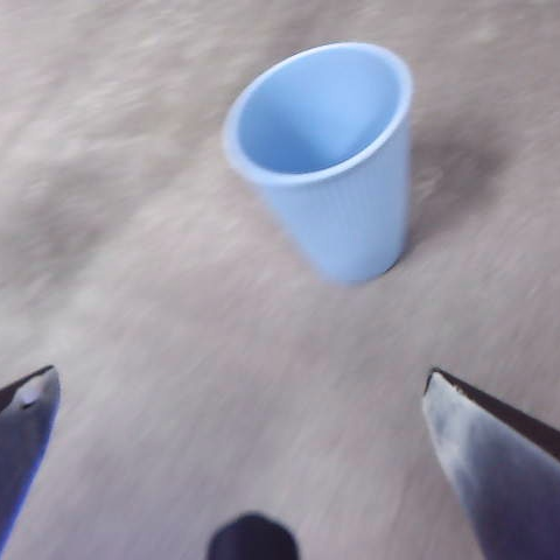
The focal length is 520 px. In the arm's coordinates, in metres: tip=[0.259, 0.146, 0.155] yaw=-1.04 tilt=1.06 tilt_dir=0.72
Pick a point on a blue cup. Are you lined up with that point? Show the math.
Blue cup: at (317, 133)
Spot straight below the gripper: (340, 516)
Gap right in the picture: about 0.020 m, ignoring height (the point only appears left of the landing spot because of the viewpoint)
Gap up in the picture: about 0.175 m
Picture right, in the arm's axes = (cos(yaw), sin(yaw)) = (cos(-1.04), sin(-1.04)) = (0.506, -0.862)
Picture up, in the arm's axes = (-sin(yaw), cos(yaw)) = (0.862, 0.506)
Move = gap right * picture right + gap up * picture up = 0.020 * (0.506, -0.862) + 0.175 * (0.862, 0.506) = (0.161, 0.071) m
New position = tip + move = (0.259, 0.146) + (0.161, 0.071) = (0.420, 0.217) m
Length of the move = sqrt(0.161^2 + 0.071^2) = 0.176 m
Lined up (within 0.02 m)? 0.176 >= 0.02, so no
